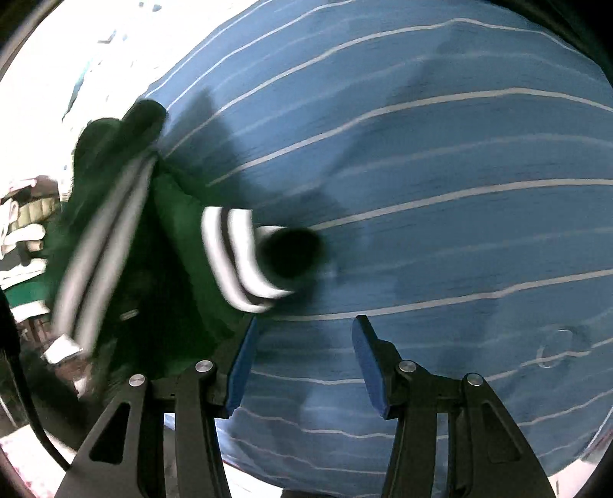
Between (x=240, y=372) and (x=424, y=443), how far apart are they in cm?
6.8

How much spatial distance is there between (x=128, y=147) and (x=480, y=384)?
297mm

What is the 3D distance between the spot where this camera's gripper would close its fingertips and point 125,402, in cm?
10.0

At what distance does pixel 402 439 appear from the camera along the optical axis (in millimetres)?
46

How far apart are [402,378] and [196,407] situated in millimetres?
68

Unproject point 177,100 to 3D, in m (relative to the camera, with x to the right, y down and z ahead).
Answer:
(-0.155, -0.197, 0.210)

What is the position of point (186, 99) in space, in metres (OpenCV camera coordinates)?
(-0.138, -0.188, 0.203)

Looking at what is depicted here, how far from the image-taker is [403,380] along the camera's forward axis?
7.0cm

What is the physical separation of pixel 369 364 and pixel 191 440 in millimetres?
70

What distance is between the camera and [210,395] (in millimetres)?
66

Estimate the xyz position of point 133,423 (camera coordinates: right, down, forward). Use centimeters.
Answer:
(-5.1, 4.9, 4.4)

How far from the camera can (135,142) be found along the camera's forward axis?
0.545ft

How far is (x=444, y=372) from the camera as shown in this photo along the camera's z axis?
0.14 meters

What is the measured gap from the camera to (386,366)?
0.08 m

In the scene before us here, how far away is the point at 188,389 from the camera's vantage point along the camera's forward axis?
2.49 inches

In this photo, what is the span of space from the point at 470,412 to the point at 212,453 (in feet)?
0.25

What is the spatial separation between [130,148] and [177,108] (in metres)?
0.09

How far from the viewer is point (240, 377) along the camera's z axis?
0.08 metres

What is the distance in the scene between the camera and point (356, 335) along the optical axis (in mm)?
106
